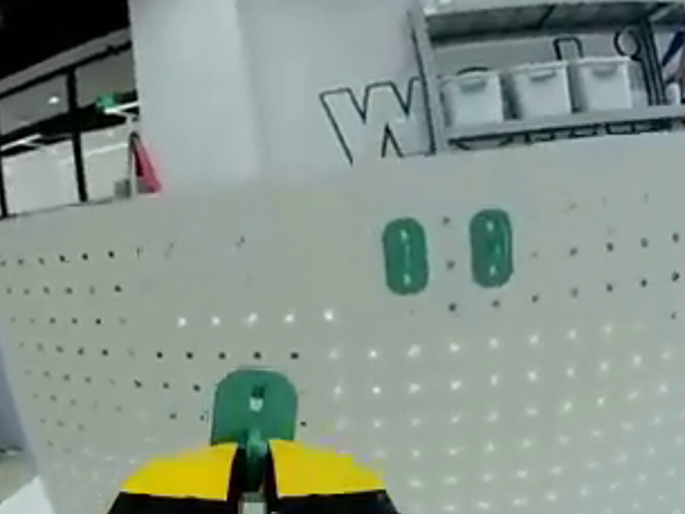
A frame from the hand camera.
How far back from the lens is the white pegboard at [605, 340]?
Answer: 27.0 centimetres
Compare the green hook at [254, 409] with pixel [95, 50]: which one is closer to the camera?
Answer: the green hook at [254, 409]
What's the as-the-crow-flies distance from the white pegboard at [605, 340] to pixel [169, 259]?
Answer: 29.5 centimetres
